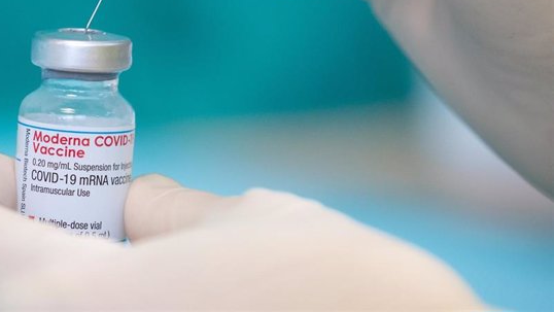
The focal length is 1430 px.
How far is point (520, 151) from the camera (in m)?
0.35
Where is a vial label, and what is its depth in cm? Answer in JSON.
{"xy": [74, 176], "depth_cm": 28.0}
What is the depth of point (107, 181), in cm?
28.4
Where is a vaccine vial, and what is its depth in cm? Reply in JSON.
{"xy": [77, 134], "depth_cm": 27.8}
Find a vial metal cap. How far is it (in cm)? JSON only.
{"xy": [81, 50], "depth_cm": 28.0}
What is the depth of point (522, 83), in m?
0.33
